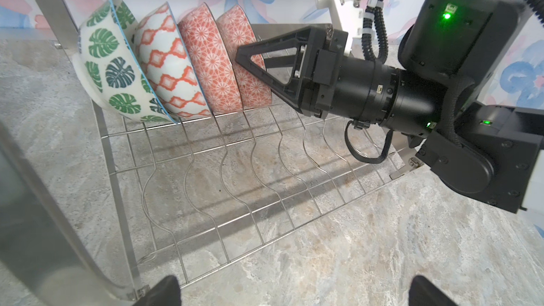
Question: Does the gripper move away from the coral-patterned ceramic bowl at <197, 26> when it travels right? True or false?
Answer: true

Question: Is the green-patterned bowl at <119, 82> right or left of the gripper's fingertips from this viewpoint?
Answer: left

Question: If someone slid the coral-patterned ceramic bowl at <197, 26> over to the green-patterned bowl at <119, 82>, would it travel up or down in the frame?
Answer: down

Question: do the fingertips overshoot the green-patterned bowl at <119, 82> when the gripper goes 32 cm forward? True or false?
Answer: true

